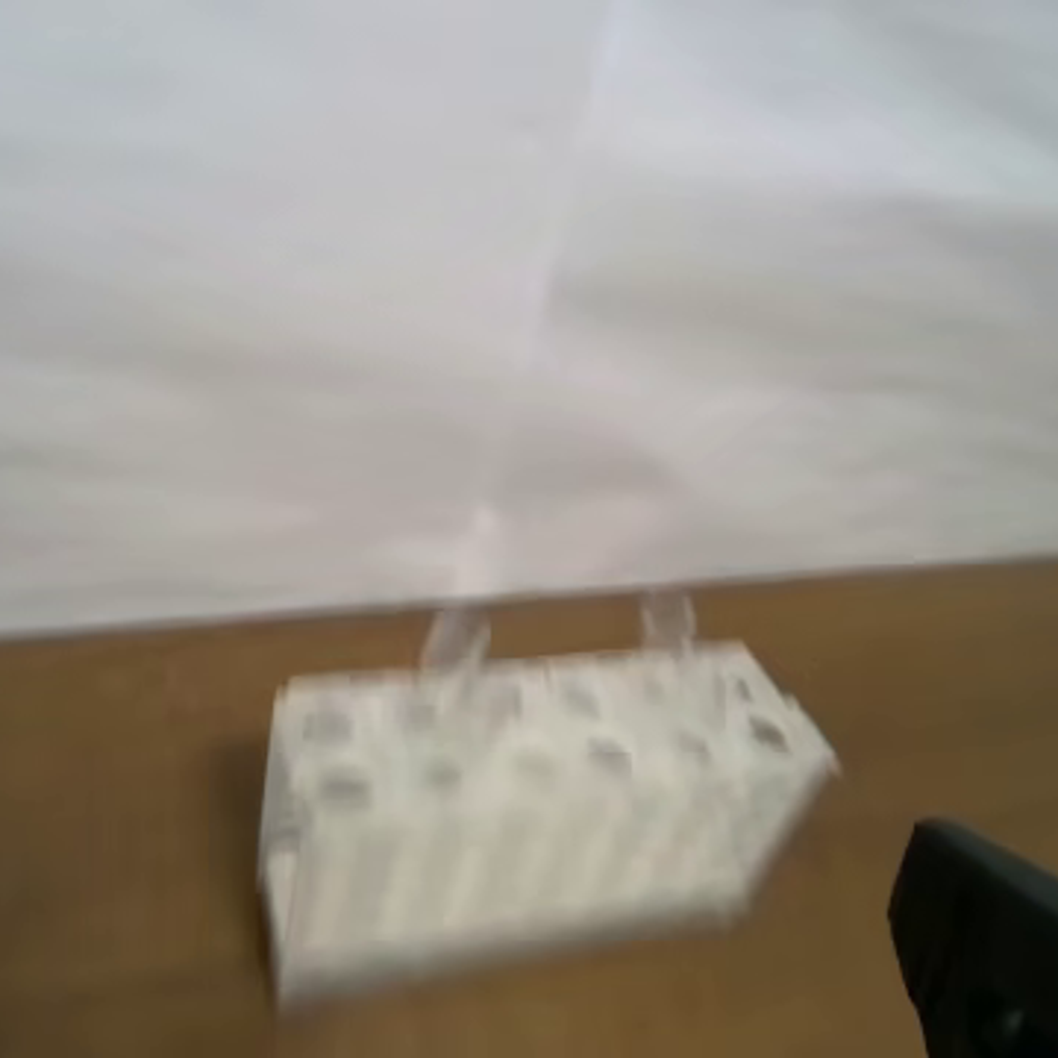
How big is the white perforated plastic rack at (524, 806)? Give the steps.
Physical span ≈ 19.2 cm
Edges: (262, 832), (811, 727)
Apparent span = √((811 - 262)² + (832 - 727)²) = 559 px
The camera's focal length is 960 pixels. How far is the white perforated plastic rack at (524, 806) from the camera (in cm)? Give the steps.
Depth = focal length × physical span / apparent span = 960 × 19.2 / 559 = 33.0 cm
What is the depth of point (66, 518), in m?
0.407
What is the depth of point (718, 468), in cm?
49.7
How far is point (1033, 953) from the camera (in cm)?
7.2
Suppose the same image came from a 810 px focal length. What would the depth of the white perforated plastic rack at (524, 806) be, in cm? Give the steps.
Depth = focal length × physical span / apparent span = 810 × 19.2 / 559 = 27.8 cm
